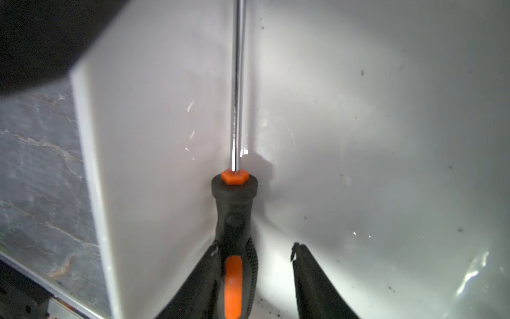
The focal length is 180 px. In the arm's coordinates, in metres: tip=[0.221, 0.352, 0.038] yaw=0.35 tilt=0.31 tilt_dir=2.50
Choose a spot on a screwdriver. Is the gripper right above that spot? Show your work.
Screwdriver: at (234, 185)
Where the gripper would land: (262, 231)
Error right in the picture ≈ -0.013 m
Error up in the picture ≈ 0.035 m
Picture right, in the arm's axes = (cos(yaw), sin(yaw)) = (cos(0.35), sin(0.35)) = (0.939, 0.343)
Picture up, in the arm's axes = (-sin(yaw), cos(yaw)) = (-0.343, 0.939)
Move = error right * picture right + error up * picture up = -0.013 * (0.939, 0.343) + 0.035 * (-0.343, 0.939) = (-0.024, 0.028) m
Target = tip + move = (0.221, 0.352) + (-0.024, 0.028) = (0.197, 0.380) m
Length of the move = sqrt((-0.024)^2 + 0.028^2) = 0.037 m
Lined up (within 0.02 m)? 0.037 >= 0.02, so no
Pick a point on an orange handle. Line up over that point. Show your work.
Orange handle: at (232, 263)
Where the gripper would land: (262, 231)
Error right in the picture ≈ -0.012 m
Error up in the picture ≈ 0.000 m
Picture right, in the arm's axes = (cos(yaw), sin(yaw)) = (cos(0.35), sin(0.35)) = (0.939, 0.343)
Picture up, in the arm's axes = (-sin(yaw), cos(yaw)) = (-0.343, 0.939)
Move = error right * picture right + error up * picture up = -0.012 * (0.939, 0.343) + 0.000 * (-0.343, 0.939) = (-0.011, -0.004) m
Target = tip + move = (0.221, 0.352) + (-0.011, -0.004) = (0.210, 0.348) m
Length of the move = sqrt((-0.011)^2 + (-0.004)^2) = 0.012 m
Lined up already (within 0.02 m)? 0.012 < 0.02, so yes
